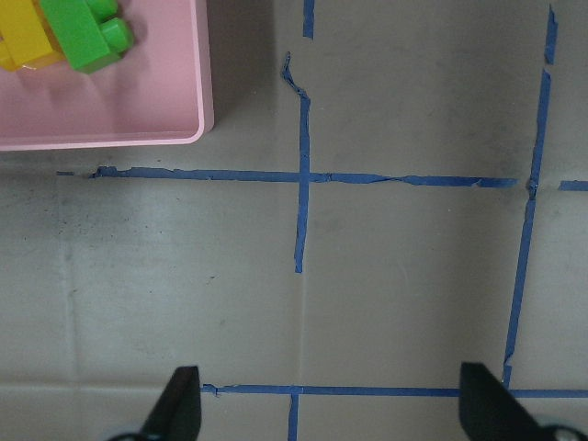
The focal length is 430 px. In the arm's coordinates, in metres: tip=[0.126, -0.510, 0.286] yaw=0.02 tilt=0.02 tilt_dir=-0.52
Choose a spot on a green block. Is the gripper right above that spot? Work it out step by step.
Green block: at (82, 32)
Spot straight below the gripper: (303, 241)
Gap right in the image ≈ -0.192 m
Gap up in the image ≈ 0.200 m
Image right, in the arm's axes = (cos(yaw), sin(yaw)) = (cos(0.02), sin(0.02)) = (1.000, 0.020)
Image up, in the arm's axes = (-sin(yaw), cos(yaw)) = (-0.020, 1.000)
Move = gap right · image right + gap up · image up = -0.192 · (1.000, 0.020) + 0.200 · (-0.020, 1.000) = (-0.196, 0.196) m
Target = tip + move = (0.126, -0.510) + (-0.196, 0.196) = (-0.070, -0.314) m
Length of the move = √((-0.196)² + 0.196²) = 0.277 m
Lined up (within 0.02 m)? 0.277 ≥ 0.02, so no
